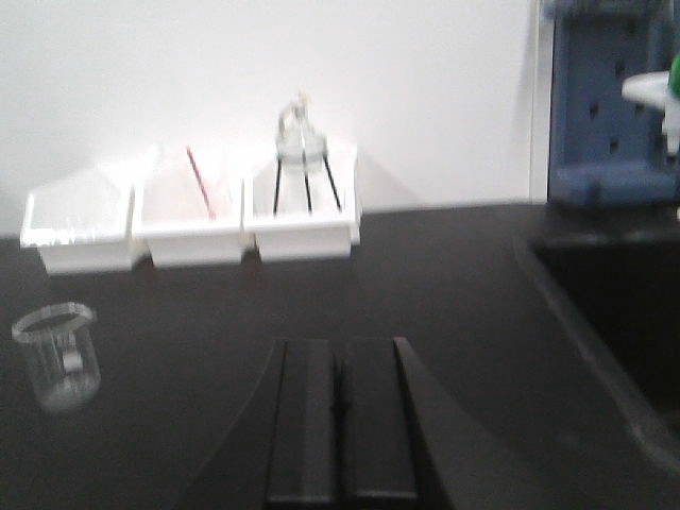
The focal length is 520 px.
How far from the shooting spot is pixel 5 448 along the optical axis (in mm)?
419

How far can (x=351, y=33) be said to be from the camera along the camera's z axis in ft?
2.764

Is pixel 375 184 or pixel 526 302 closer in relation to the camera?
pixel 526 302

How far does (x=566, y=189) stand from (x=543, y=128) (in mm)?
113

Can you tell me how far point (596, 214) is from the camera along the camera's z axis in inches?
31.48

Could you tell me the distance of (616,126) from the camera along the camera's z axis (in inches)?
33.04

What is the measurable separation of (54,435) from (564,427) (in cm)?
39.8

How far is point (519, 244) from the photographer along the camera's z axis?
0.723m

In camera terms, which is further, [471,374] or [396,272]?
[396,272]

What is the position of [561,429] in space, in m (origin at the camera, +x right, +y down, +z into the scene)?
(0.160, 0.138, 0.385)

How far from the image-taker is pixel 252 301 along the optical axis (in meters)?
0.632

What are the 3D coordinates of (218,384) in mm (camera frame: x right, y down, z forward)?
(-110, 130, 477)

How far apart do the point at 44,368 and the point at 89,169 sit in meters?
0.567

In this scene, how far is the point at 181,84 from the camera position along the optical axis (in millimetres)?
885

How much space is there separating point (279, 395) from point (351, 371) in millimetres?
15

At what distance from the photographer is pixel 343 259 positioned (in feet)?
2.392

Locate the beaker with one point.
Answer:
(58, 356)

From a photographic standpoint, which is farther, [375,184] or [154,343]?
[375,184]
